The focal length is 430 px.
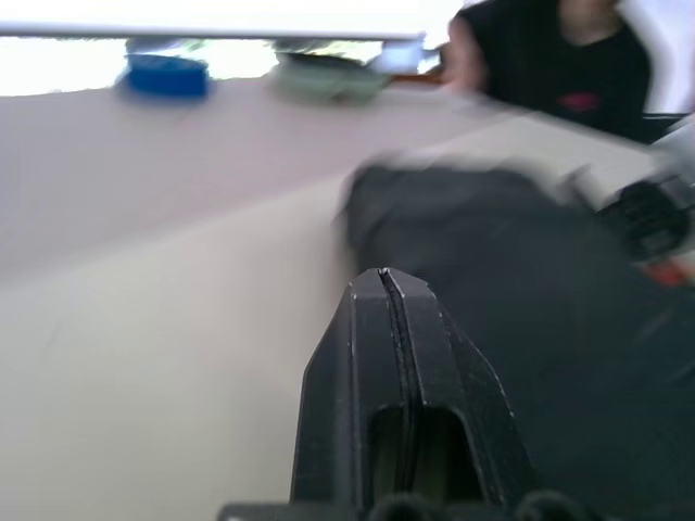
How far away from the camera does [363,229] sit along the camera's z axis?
0.23 meters

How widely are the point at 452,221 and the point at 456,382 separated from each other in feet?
0.58

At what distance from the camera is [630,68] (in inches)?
34.48

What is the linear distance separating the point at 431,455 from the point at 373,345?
1.8 centimetres

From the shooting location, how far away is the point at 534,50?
0.94m

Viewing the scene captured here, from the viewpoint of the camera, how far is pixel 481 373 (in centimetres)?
6.4

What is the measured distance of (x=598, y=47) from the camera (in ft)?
2.91

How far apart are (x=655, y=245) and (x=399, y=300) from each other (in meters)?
0.31

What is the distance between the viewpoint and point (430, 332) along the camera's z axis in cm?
6.8

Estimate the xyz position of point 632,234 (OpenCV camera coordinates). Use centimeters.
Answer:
(20.3, -2.0, 30.1)

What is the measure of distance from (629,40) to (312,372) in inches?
43.25

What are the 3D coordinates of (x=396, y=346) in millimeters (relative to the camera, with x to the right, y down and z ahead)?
(8, 13, 66)

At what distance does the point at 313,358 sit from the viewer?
0.07m

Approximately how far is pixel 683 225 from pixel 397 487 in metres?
0.33

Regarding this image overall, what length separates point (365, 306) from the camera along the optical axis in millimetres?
73

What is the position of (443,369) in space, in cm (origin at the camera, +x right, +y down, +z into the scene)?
(1.4, 1.6, 6.3)

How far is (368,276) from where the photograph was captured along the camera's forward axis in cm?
8.6
